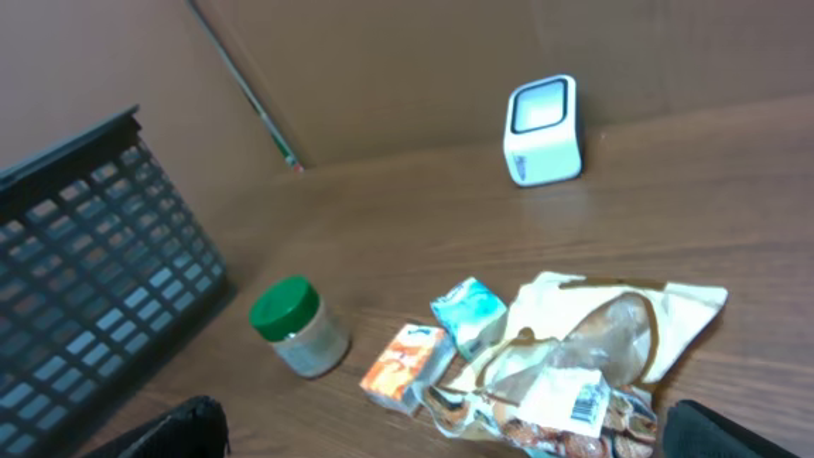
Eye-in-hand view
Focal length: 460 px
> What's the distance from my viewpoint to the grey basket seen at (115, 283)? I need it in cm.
Approx. 54.8 centimeters.
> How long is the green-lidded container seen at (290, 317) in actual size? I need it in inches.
Approx. 3.9 inches.
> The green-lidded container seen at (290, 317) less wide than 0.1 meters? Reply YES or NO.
YES.
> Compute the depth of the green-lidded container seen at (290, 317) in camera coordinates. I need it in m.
Approx. 0.419 meters.
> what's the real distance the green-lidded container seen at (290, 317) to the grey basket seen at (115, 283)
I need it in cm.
Approx. 28.9 centimeters.
